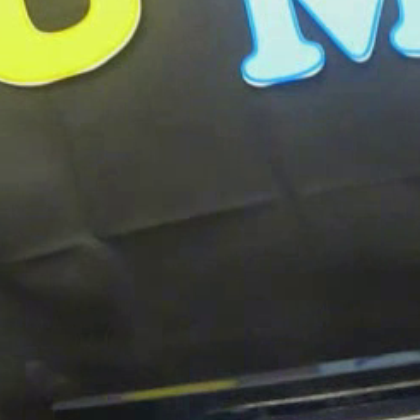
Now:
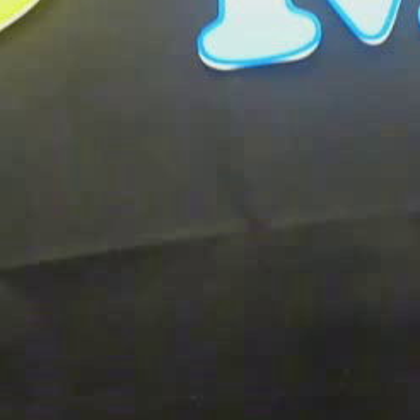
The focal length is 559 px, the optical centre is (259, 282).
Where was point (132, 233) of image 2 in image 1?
[205, 203]
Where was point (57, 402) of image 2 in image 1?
[152, 336]
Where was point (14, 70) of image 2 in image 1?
[112, 91]
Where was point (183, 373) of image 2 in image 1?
[247, 306]
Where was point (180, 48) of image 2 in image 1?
[230, 73]
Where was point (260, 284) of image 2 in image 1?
[298, 235]
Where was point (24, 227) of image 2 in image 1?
[127, 204]
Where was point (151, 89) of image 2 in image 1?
[211, 102]
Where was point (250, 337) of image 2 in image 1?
[294, 276]
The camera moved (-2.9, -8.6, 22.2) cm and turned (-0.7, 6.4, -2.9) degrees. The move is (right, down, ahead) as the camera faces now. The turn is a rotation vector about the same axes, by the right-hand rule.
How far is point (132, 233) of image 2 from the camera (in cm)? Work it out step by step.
Match in image 1: (205, 203)
Lens distortion: too large to triangulate
Estimated depth: about 53.8 cm
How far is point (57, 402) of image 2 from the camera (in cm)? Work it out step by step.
Match in image 1: (152, 336)
Lens distortion: too large to triangulate
Estimated depth: about 61.5 cm
